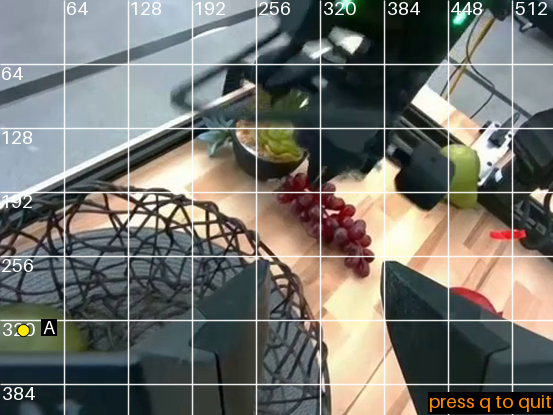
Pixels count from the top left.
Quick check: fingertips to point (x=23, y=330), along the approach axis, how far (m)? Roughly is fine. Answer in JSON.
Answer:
{"estimate_m": 0.13}
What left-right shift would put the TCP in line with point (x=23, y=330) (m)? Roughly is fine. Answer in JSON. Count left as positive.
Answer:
{"left_m": 0.21}
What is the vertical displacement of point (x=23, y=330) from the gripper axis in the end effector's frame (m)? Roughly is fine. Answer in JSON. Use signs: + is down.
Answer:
{"down_m": 0.12}
